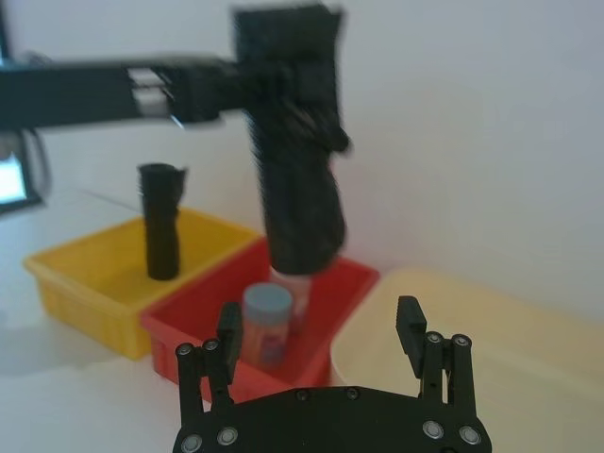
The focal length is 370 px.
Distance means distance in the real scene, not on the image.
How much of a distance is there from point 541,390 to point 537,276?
138 millimetres

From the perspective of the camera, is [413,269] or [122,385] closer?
[122,385]

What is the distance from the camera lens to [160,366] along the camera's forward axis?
359 millimetres

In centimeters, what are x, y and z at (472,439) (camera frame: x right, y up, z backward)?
(4.5, -5.7, -9.8)

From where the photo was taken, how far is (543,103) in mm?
395

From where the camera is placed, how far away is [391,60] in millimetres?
452

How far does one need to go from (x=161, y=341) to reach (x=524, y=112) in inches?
17.56

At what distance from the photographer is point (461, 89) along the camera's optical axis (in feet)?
1.40

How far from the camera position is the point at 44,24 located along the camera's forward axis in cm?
68.8

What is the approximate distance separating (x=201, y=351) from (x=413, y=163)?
1.365ft

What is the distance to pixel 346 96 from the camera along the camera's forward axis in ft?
1.64

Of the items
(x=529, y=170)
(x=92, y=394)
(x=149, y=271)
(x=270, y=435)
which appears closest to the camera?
(x=270, y=435)

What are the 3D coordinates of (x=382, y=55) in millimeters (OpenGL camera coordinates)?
(97, 211, -454)

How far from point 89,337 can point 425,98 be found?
47.2cm

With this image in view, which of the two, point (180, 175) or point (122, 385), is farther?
point (180, 175)

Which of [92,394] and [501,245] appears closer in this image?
[92,394]

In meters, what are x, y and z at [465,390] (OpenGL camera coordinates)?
(0.055, -0.056, -0.125)

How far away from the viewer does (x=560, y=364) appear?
16.53 inches

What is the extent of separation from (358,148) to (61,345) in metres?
0.43

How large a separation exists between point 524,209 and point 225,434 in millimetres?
459

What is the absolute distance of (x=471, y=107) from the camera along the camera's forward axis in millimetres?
431

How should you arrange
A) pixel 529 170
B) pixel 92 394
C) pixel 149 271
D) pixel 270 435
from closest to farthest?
pixel 270 435
pixel 92 394
pixel 529 170
pixel 149 271

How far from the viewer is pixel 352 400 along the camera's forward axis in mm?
111
